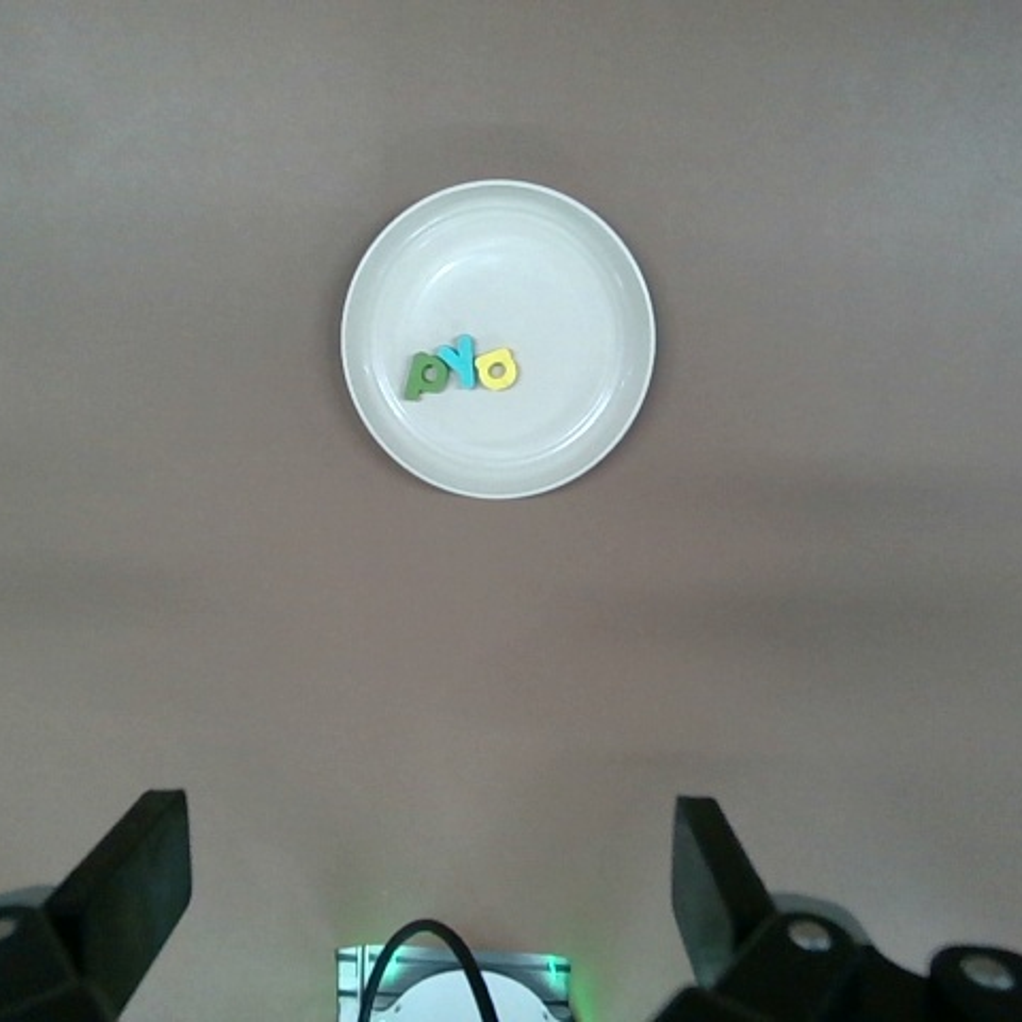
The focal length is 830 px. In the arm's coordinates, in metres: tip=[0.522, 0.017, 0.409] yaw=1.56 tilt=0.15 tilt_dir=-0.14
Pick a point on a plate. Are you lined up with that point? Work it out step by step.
Plate: at (495, 267)
Spot straight below the gripper: (481, 445)
Offset right in the image ≈ 0.010 m
Offset up in the image ≈ 0.115 m
Image right, in the arm's axes = (cos(yaw), sin(yaw)) = (cos(1.56), sin(1.56)) = (0.011, 1.000)
Image up, in the arm's axes = (-sin(yaw), cos(yaw)) = (-1.000, 0.011)
Move = offset right × image right + offset up × image up = 0.010 × (0.011, 1.000) + 0.115 × (-1.000, 0.011) = (-0.115, 0.011) m
Goal = tip + move = (0.522, 0.017) + (-0.115, 0.011) = (0.407, 0.028) m
Length of the move = √((-0.115)² + 0.011²) = 0.116 m
Lined up (within 0.02 m)? 0.116 ≥ 0.02, so no
